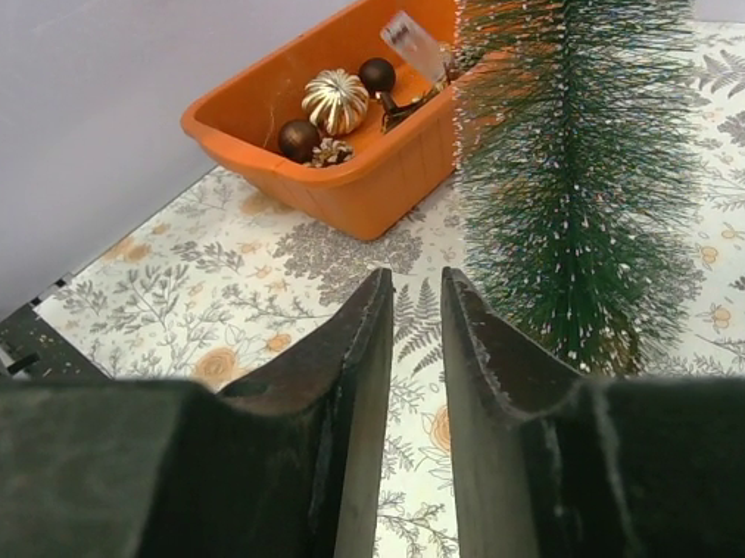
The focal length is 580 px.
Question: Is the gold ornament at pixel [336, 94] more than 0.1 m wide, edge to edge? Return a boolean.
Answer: false

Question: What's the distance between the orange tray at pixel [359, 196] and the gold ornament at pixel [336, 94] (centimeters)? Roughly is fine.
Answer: 21 cm or so.

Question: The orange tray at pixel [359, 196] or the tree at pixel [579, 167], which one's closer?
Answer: The tree is nearer.

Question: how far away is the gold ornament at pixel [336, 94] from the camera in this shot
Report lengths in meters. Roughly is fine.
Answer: Somewhere near 0.64 m.

